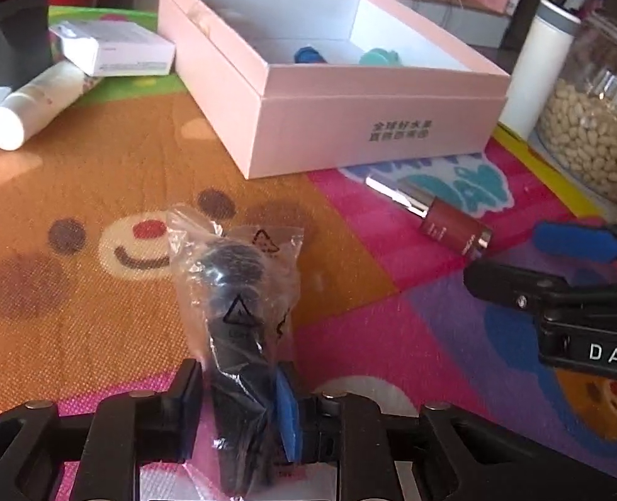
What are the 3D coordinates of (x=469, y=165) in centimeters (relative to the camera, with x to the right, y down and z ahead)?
(11.9, -6.1, 32.8)

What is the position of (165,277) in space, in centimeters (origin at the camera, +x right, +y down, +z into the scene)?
(-6.1, 1.2, 19.6)

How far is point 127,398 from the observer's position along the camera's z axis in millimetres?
89

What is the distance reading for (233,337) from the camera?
133 mm

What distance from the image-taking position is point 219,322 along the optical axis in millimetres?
135

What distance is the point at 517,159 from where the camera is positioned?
1.176ft

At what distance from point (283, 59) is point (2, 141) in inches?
9.58

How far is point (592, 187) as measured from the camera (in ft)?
2.05

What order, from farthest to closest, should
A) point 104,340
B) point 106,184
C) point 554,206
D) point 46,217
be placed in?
point 554,206, point 106,184, point 46,217, point 104,340

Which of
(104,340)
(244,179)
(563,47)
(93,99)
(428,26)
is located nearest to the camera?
(104,340)

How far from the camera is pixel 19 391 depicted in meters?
0.14

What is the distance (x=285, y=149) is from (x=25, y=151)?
0.489 ft

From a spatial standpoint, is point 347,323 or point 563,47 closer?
point 347,323

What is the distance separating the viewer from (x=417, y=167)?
0.31 m

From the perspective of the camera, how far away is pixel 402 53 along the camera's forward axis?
15.37 inches

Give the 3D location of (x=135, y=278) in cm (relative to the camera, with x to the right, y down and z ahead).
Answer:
(-7.3, 1.2, 19.1)

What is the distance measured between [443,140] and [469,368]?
0.552ft

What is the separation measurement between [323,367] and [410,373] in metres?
0.04

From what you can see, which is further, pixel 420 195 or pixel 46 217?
pixel 420 195

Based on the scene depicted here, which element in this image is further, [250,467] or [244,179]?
[244,179]

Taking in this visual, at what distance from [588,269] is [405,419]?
0.24m

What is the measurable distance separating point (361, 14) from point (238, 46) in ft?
0.81

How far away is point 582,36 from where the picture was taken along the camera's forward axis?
587 mm
